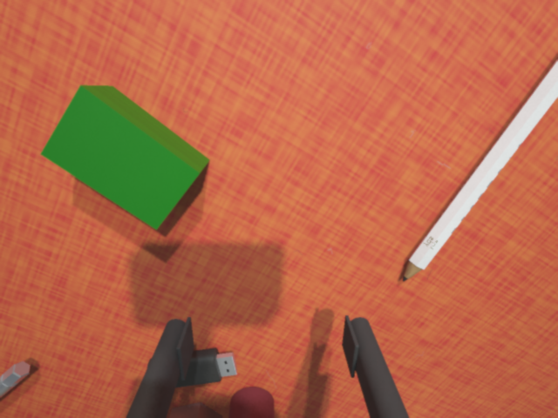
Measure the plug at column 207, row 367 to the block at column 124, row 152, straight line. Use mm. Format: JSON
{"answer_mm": 122}
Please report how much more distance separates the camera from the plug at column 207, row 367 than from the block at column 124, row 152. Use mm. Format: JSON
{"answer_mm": 57}
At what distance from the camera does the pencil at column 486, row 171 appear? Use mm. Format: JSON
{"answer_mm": 137}
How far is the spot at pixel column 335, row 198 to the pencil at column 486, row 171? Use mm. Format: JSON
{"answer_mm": 67}
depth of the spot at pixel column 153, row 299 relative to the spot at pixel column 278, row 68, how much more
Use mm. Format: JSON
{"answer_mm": 38}
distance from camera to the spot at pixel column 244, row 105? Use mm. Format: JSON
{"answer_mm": 130}
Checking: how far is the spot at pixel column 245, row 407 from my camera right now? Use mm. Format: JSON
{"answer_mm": 175}
